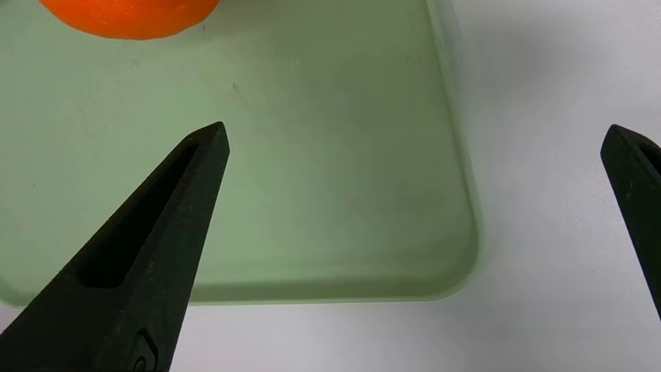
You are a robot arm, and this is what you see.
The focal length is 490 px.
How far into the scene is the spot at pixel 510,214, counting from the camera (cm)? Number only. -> 20.8
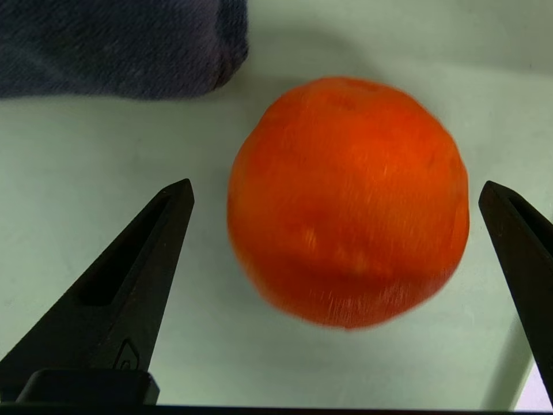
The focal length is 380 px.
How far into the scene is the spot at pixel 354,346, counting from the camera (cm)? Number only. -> 18.4
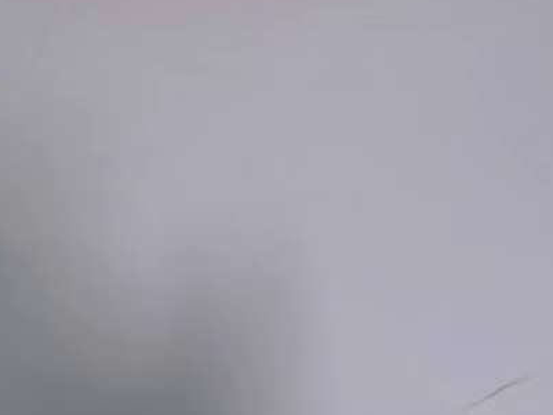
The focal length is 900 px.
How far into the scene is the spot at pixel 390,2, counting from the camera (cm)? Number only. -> 34.1
